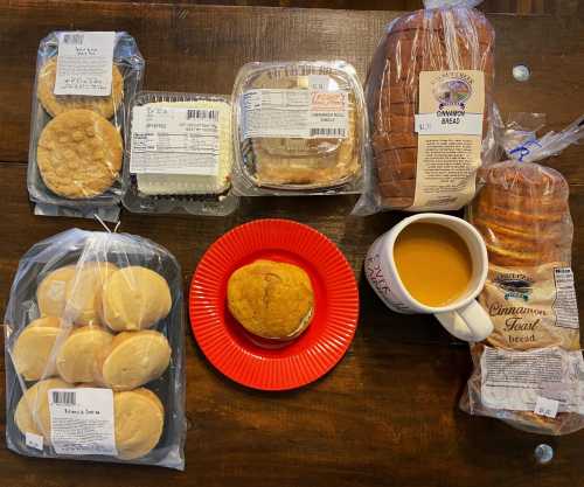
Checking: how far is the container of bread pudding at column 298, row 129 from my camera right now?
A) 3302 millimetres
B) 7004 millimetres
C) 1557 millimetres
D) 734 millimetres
D
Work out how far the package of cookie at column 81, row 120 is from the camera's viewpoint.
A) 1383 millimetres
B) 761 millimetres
B
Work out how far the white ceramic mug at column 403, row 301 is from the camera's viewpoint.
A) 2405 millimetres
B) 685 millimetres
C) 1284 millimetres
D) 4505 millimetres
B
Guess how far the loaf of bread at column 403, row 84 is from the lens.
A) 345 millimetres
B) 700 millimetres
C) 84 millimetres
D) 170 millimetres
B
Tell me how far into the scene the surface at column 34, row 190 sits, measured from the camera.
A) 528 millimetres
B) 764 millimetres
B
